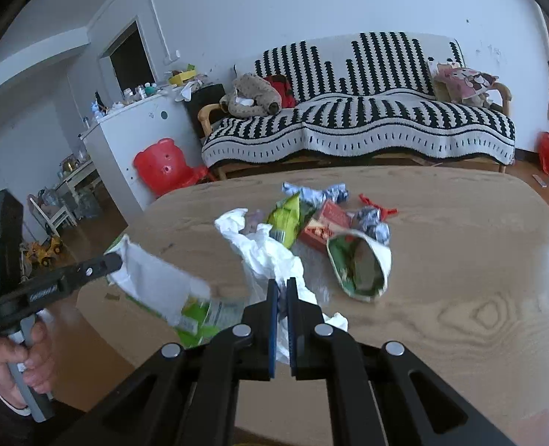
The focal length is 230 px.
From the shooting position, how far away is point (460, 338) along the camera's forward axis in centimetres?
16.1

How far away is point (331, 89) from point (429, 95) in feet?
2.01

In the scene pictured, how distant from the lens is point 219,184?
656 millimetres

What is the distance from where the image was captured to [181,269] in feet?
1.28

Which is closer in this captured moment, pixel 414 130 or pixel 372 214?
pixel 372 214

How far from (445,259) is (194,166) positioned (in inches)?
69.98

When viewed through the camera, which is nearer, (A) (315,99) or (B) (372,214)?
(B) (372,214)

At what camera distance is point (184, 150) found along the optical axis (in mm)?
1611

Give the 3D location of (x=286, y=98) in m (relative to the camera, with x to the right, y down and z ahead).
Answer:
(0.068, -0.746, 1.220)

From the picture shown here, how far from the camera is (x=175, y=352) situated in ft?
0.21

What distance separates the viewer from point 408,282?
24.5 centimetres

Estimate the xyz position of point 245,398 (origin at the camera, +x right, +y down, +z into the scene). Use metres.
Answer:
(-0.033, 0.187, 0.188)

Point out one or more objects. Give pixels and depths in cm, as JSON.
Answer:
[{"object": "crumpled white tissue", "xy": [266, 251], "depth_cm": 13.7}, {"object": "open green-lined bag", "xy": [358, 265], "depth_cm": 25.1}, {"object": "white cabinet", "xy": [133, 136], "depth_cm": 117.1}, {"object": "green wrapper", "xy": [286, 217], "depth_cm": 29.9}, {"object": "red box", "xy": [325, 223], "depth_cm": 30.7}]

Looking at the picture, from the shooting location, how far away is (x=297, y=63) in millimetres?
1215

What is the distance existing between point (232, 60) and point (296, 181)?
1.52 m

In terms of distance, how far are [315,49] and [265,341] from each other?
1.59m

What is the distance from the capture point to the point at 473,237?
0.831 ft

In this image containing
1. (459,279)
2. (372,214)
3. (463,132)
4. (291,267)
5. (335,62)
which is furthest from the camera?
(335,62)
